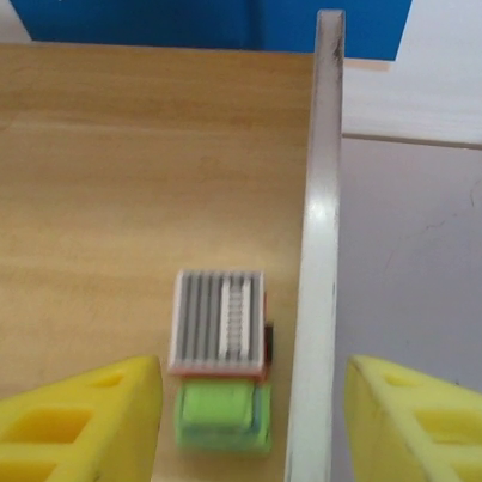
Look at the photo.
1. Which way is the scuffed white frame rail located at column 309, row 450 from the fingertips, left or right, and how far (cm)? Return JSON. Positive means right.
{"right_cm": 1.5}
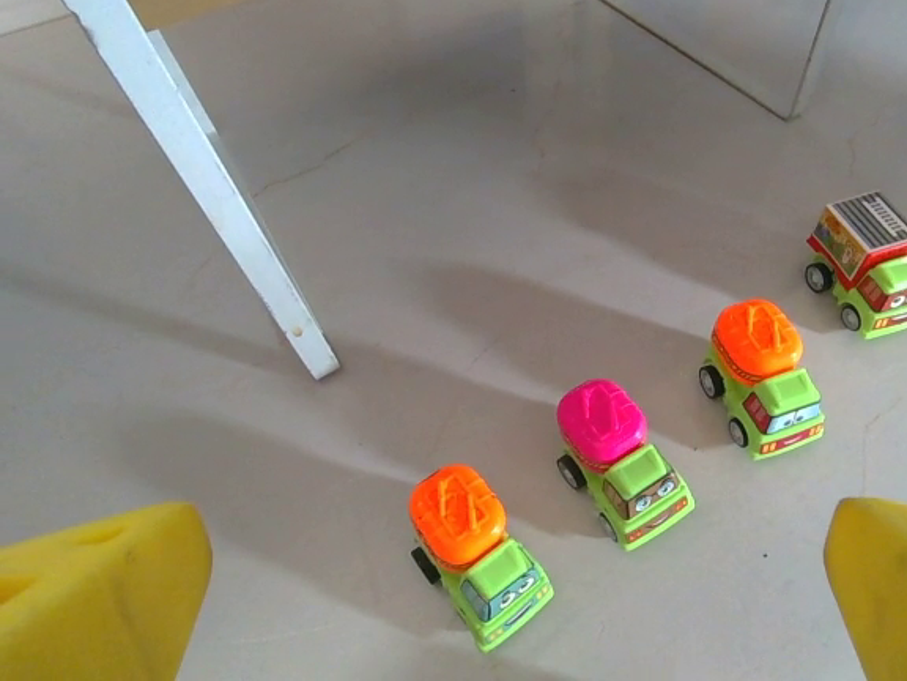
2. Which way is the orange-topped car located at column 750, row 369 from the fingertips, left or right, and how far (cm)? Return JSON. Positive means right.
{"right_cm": 8.3}
